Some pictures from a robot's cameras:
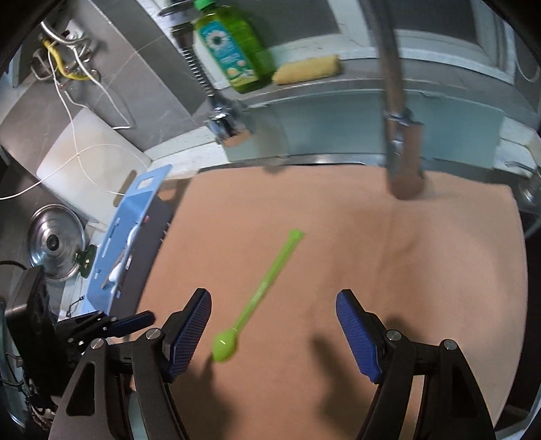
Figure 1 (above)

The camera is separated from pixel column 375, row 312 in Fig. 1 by 6 inches.
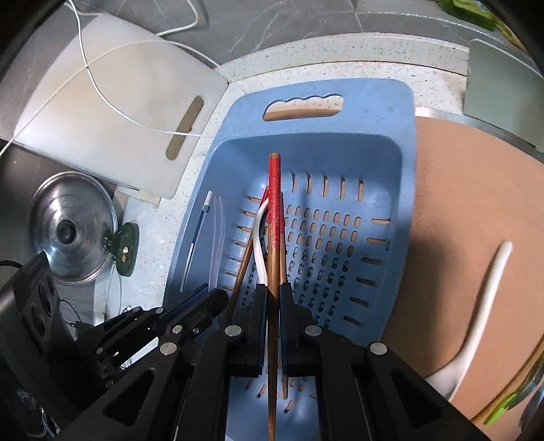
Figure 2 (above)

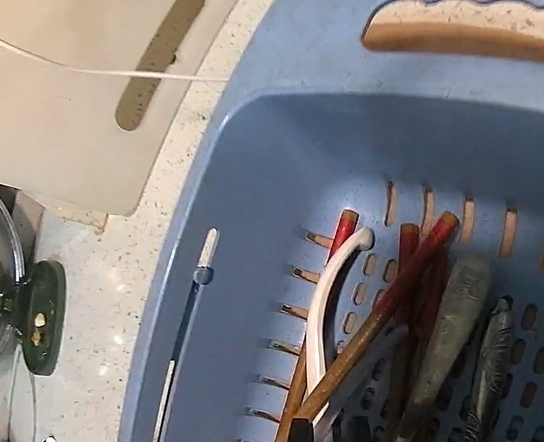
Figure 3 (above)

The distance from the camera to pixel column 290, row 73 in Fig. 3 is 5 inches.
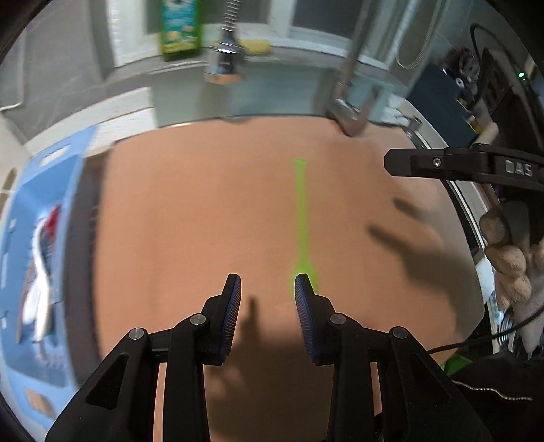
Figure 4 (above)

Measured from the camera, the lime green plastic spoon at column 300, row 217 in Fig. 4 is 9 inches away.
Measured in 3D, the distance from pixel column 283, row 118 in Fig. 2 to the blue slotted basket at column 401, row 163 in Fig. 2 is 4 inches.
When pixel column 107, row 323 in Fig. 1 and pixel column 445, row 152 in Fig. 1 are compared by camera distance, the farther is pixel column 445, row 152 in Fig. 1.
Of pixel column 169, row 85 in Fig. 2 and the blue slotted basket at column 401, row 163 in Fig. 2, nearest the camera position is the blue slotted basket at column 401, row 163 in Fig. 2.
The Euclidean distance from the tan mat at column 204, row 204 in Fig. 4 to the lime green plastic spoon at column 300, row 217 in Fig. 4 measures 4 inches.
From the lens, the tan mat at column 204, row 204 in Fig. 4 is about 8 inches away.
